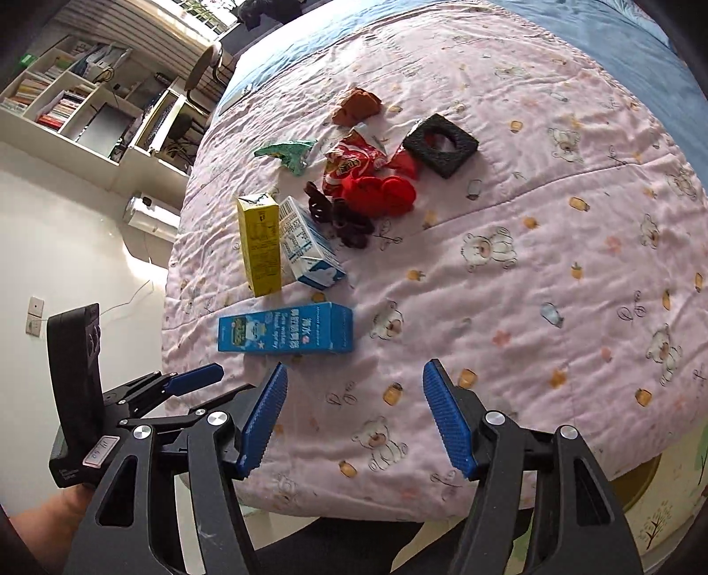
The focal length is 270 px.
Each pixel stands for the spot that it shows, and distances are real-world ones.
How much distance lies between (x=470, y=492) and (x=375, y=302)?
0.222 meters

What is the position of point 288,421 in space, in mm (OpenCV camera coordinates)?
(-78, 152, 303)

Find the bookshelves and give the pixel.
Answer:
(67,97)

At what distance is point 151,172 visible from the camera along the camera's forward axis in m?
1.078

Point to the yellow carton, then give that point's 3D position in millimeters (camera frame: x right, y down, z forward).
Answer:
(260,246), at (-102, -57, 287)

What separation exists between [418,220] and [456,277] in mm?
78

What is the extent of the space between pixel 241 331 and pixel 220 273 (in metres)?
0.176

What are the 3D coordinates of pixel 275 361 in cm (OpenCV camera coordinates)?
(-9.7, 8.1, 32.9)

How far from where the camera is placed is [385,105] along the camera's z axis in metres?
0.357

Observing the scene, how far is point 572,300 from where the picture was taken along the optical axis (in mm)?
189

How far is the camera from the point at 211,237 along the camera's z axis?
0.474 metres

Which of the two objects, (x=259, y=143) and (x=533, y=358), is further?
(x=259, y=143)

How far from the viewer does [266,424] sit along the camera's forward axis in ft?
0.286

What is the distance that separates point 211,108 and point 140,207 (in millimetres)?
849

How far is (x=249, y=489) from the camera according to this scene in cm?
30.5

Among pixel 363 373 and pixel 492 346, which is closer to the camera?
pixel 492 346

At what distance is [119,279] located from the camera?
3.484ft

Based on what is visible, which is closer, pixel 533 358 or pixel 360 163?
pixel 533 358

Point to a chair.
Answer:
(208, 62)

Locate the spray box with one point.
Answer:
[286, 330]

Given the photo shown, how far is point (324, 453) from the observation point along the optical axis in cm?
27.2
